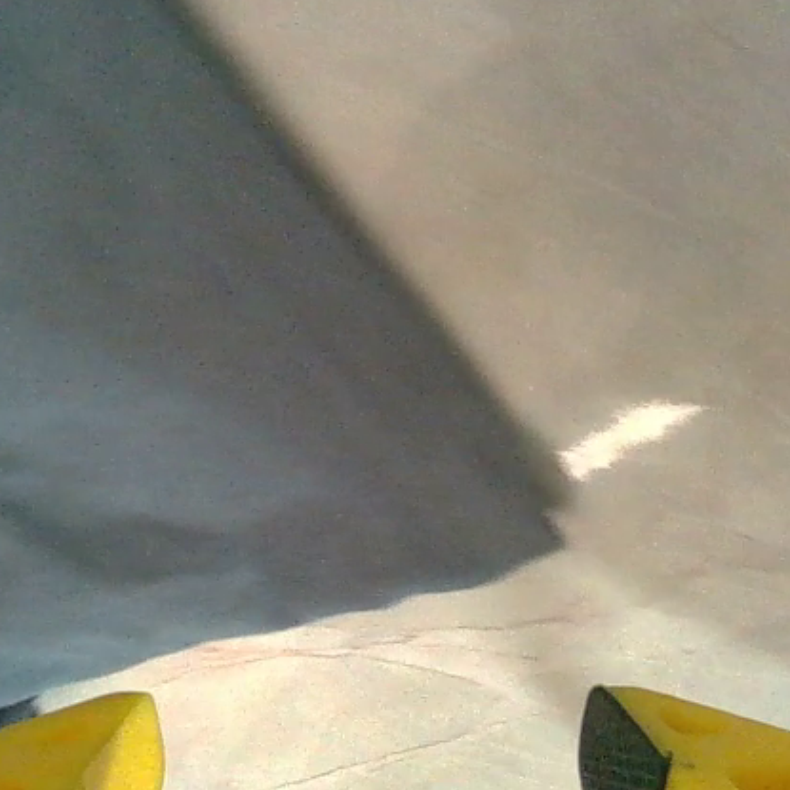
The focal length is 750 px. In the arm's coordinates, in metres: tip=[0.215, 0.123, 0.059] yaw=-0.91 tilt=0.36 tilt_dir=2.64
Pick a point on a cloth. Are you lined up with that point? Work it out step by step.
Cloth: pixel (107, 410)
Where the gripper would land: (462, 488)
Offset right in the picture ≈ -0.072 m
Offset up in the picture ≈ 0.004 m
Picture right, in the arm's axes = (cos(yaw), sin(yaw)) = (cos(-0.91), sin(-0.91)) = (0.614, -0.790)
Picture up, in the arm's axes = (-sin(yaw), cos(yaw)) = (0.790, 0.614)
Move = offset right × picture right + offset up × picture up = -0.072 × (0.614, -0.790) + 0.004 × (0.790, 0.614) = (-0.041, 0.059) m
Target = tip + move = (0.215, 0.123) + (-0.041, 0.059) = (0.174, 0.182) m
Distance to move = √((-0.041)² + 0.059²) = 0.072 m
Lined up (within 0.02 m)? 0.072 ≥ 0.02, so no
